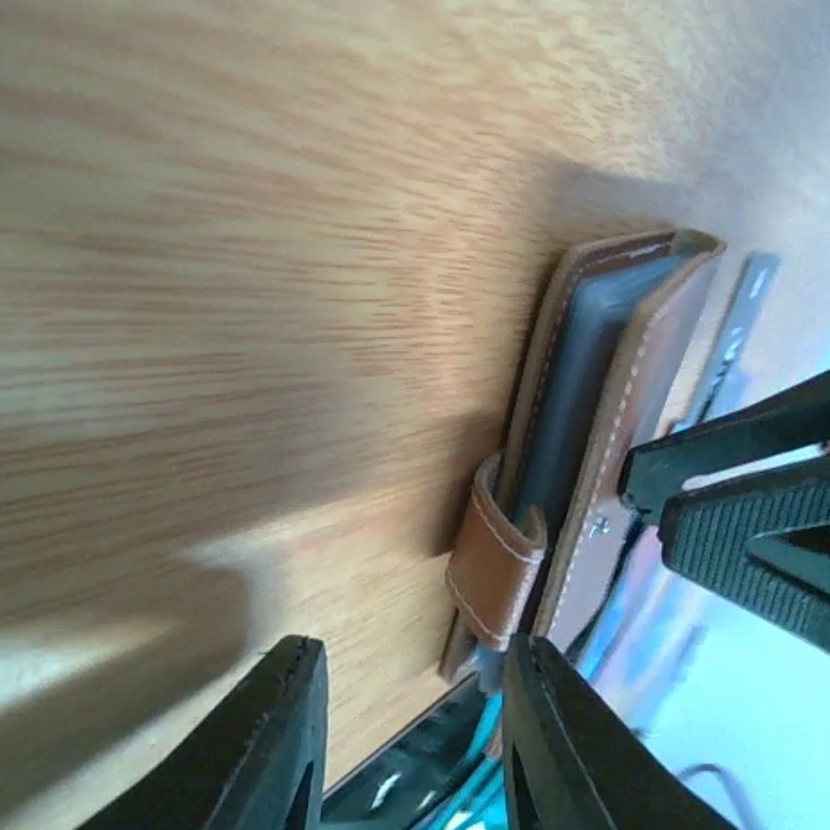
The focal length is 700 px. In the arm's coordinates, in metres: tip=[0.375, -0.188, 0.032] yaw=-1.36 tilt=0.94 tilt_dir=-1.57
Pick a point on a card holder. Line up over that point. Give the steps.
Card holder: pixel (545, 524)
Spot straight below the gripper: (310, 604)
Gap right in the picture ≈ 0.043 m
Gap up in the picture ≈ -0.005 m, ignoring height (the point only appears above the landing spot because of the viewpoint)
Picture right, in the arm's axes = (cos(yaw), sin(yaw)) = (cos(-1.36), sin(-1.36)) = (0.209, -0.978)
Picture up, in the arm's axes = (-sin(yaw), cos(yaw)) = (0.978, 0.209)
Move = gap right * picture right + gap up * picture up = 0.043 * (0.209, -0.978) + (-0.005) * (0.978, 0.209) = (0.004, -0.043) m
New position = tip + move = (0.375, -0.188) + (0.004, -0.043) = (0.379, -0.231) m
Distance to move = sqrt(0.004^2 + (-0.043)^2) = 0.043 m
Lined up to begin with (within 0.02 m)? 0.043 >= 0.02, so no
